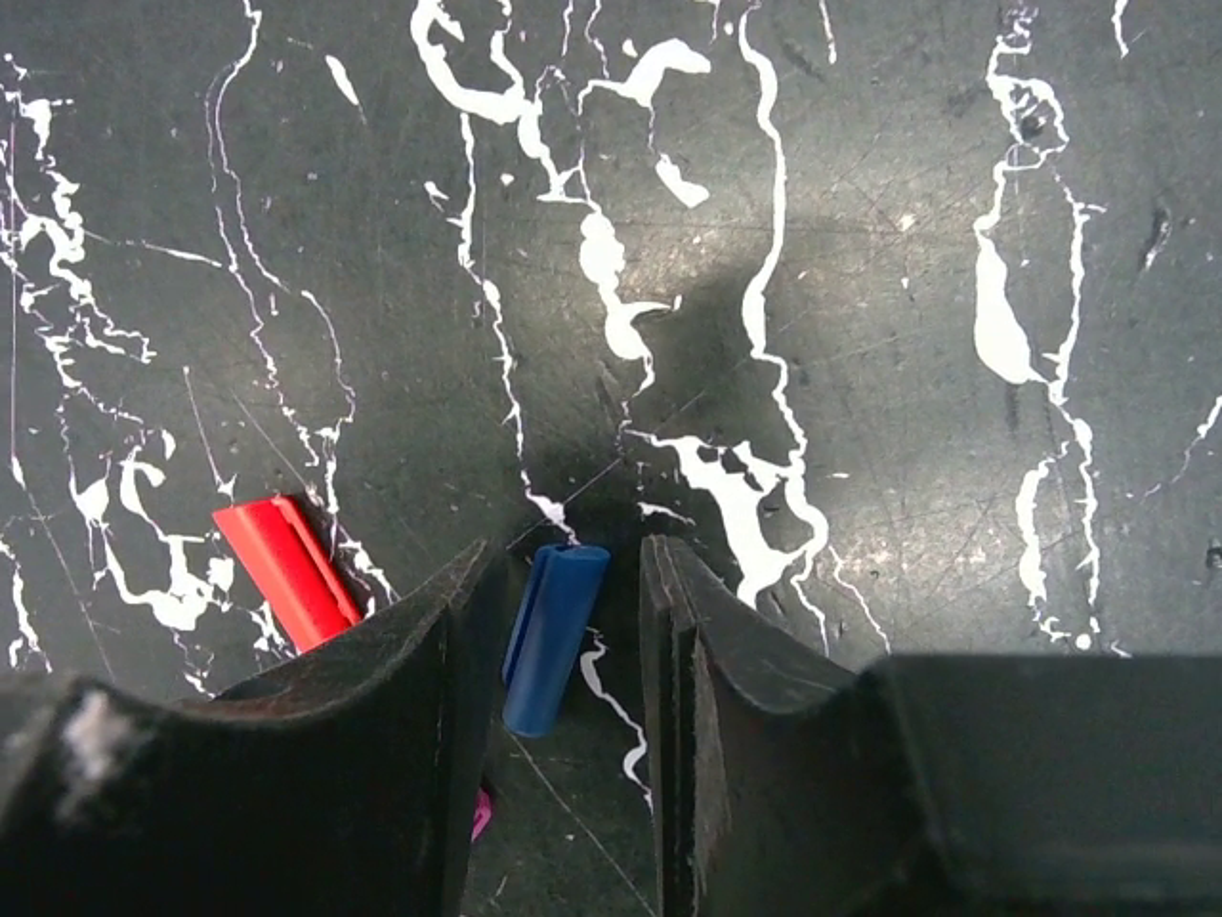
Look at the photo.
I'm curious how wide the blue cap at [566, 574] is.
0.015 meters
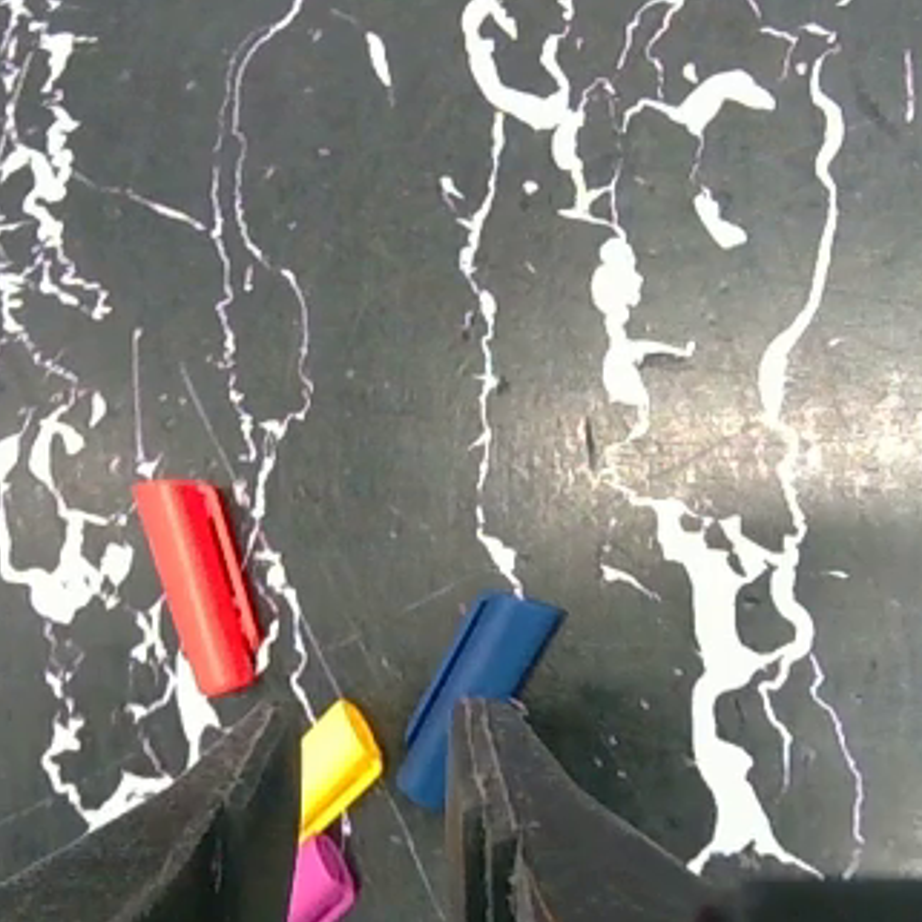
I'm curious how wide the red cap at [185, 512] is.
0.014 meters
